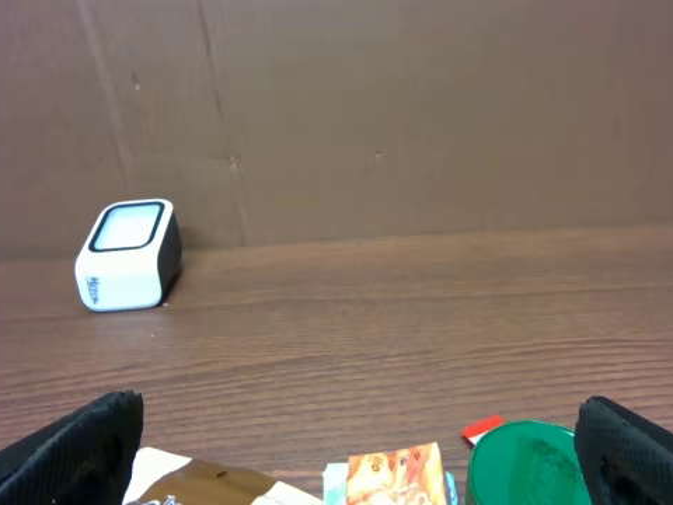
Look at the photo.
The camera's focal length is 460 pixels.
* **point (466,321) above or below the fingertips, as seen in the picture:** above
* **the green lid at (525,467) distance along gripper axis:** 3 inches
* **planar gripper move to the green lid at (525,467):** right 3 inches, down 4 inches
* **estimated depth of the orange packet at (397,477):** 9 inches
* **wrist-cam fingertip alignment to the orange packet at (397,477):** right 1 inch, down 5 inches
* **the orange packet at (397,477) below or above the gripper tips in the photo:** below
